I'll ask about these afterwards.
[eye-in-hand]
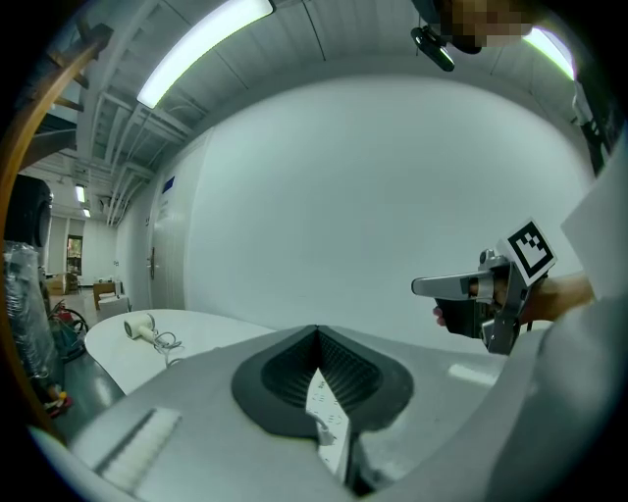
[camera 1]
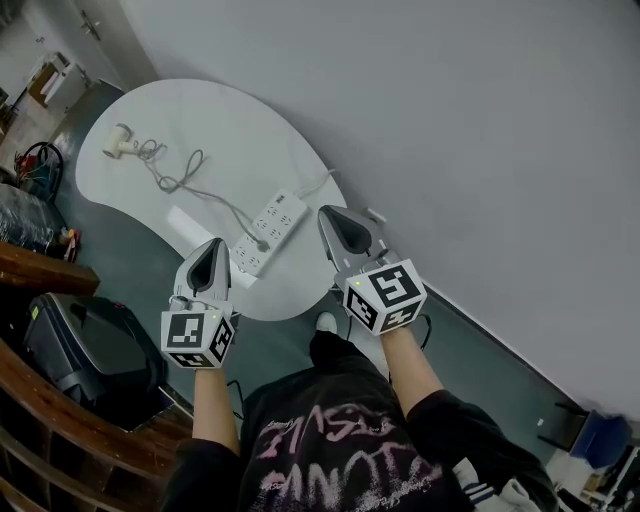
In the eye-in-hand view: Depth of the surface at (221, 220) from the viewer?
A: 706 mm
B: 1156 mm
A
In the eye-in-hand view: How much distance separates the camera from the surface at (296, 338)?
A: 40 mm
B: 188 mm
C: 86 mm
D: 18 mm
C
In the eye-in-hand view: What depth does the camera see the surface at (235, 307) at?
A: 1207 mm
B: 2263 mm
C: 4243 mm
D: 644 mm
D
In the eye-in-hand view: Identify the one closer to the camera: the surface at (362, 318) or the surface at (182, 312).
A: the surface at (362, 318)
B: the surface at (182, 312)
A
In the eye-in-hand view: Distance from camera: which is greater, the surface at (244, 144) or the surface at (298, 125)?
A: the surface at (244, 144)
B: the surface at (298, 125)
A
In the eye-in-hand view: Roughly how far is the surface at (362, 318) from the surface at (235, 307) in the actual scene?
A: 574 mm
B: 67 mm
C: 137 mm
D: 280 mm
A
